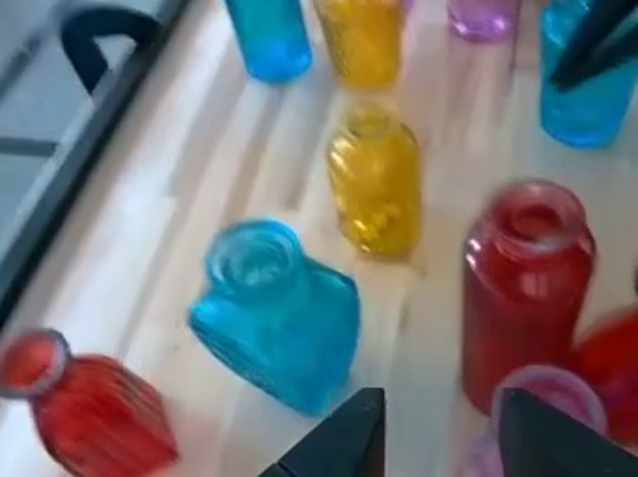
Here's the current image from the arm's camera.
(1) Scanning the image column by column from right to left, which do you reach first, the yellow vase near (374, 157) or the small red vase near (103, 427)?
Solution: the yellow vase
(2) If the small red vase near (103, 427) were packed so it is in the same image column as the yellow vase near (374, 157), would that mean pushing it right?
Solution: yes
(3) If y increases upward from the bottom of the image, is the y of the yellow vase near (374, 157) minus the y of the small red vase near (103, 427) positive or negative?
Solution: positive
